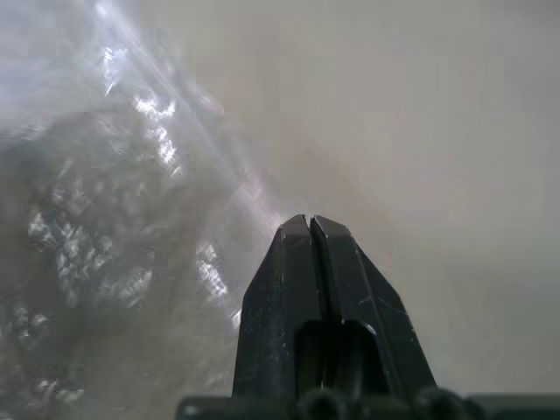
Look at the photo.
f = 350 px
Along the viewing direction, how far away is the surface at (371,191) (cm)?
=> Around 13.5 centimeters.
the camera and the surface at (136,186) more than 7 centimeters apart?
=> yes
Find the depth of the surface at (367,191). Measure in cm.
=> About 13.5 centimeters from the camera.
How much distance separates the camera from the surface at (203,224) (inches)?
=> It's roughly 4.9 inches from the lens.
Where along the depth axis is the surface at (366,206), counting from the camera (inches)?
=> Somewhere near 5.2 inches.
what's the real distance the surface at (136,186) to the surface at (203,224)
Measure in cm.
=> Looks like 3.0 centimeters.
